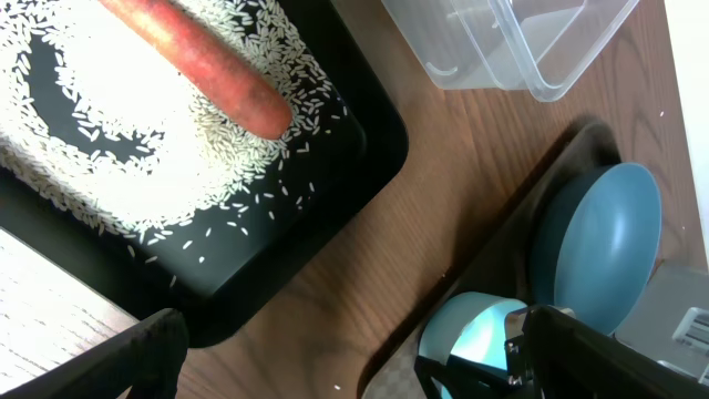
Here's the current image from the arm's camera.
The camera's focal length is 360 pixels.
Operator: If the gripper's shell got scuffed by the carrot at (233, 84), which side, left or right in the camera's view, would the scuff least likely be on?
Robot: right
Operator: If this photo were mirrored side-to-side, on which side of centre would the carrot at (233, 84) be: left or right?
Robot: right
